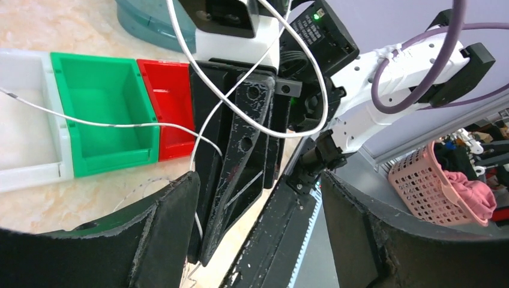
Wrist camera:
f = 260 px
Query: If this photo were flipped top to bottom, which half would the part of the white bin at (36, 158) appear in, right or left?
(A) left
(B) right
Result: A
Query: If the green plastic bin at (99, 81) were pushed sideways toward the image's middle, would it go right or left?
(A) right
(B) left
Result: A
